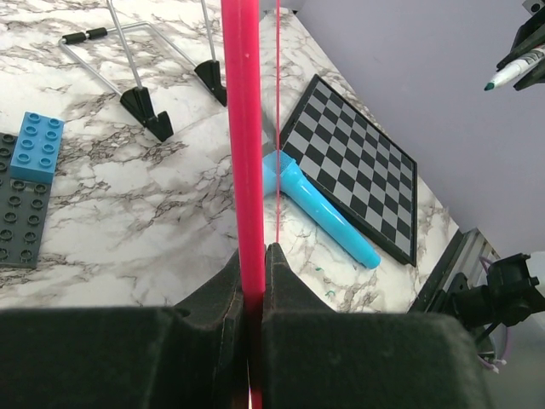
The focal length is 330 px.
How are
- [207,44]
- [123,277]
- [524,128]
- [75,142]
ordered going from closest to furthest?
[123,277], [75,142], [207,44], [524,128]

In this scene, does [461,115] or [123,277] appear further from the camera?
[461,115]

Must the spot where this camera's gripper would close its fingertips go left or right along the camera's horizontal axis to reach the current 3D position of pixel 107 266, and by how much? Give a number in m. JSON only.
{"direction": "left", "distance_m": 0.151}

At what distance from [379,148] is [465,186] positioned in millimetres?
267

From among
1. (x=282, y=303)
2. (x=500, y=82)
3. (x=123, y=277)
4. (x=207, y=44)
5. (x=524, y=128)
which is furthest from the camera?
(x=524, y=128)

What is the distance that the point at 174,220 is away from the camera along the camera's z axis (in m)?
0.377

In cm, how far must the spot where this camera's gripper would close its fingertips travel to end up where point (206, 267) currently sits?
23.6

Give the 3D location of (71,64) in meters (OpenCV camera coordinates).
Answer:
(-0.248, -0.176, 0.402)

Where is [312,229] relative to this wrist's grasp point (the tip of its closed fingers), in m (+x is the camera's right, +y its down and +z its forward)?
(0.062, 0.012, 0.347)

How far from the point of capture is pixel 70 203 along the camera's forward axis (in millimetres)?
321

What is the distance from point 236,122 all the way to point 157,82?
1.516ft

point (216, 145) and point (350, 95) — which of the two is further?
point (350, 95)

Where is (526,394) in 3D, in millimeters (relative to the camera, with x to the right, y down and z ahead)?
(453, 333, 595)

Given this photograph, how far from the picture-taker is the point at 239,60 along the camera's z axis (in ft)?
0.198

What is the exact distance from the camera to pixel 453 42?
72.1 centimetres

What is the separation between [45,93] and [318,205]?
357 millimetres

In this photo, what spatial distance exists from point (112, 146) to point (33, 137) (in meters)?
0.083

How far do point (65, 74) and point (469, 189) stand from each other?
2.729 ft

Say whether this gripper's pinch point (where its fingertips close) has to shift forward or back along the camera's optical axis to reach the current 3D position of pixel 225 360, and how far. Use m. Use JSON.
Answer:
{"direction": "back", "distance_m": 0.094}

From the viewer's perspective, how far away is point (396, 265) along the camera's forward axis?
57.3 cm

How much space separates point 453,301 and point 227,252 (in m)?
0.461

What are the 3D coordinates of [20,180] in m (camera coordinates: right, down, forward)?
(-0.227, -0.025, 0.294)

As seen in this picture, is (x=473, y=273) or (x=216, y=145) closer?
(x=216, y=145)

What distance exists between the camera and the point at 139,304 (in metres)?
0.311

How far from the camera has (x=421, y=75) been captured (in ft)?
2.566

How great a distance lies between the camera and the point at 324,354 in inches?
1.24

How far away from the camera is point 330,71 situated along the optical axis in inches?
32.41
